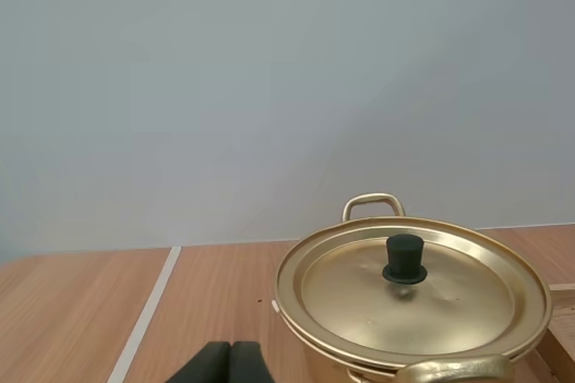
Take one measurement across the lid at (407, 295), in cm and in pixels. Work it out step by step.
Real size ~ 16.9 cm
Edges: (294, 247), (530, 348)
Size in the image = sqrt((530 - 294)**2 + (348 - 247)**2) = 257 px
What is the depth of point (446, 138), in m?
0.427
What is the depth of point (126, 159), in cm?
45.1
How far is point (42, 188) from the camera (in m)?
0.472
